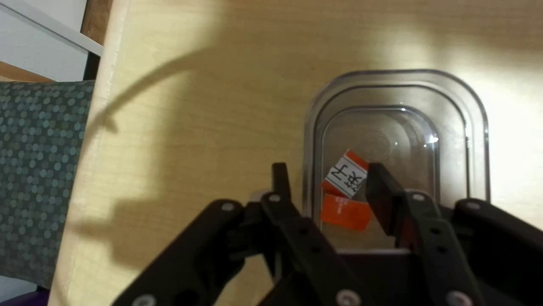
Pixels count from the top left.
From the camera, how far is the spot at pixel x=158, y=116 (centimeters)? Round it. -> 23 centimeters
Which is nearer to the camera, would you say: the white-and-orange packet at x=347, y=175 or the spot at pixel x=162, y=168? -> the white-and-orange packet at x=347, y=175
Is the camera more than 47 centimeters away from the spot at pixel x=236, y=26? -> nope
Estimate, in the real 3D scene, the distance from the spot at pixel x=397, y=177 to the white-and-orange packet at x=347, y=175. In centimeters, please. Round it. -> 3 centimeters
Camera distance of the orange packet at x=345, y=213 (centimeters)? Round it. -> 19 centimeters
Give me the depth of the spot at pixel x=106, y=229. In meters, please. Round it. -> 0.22 meters
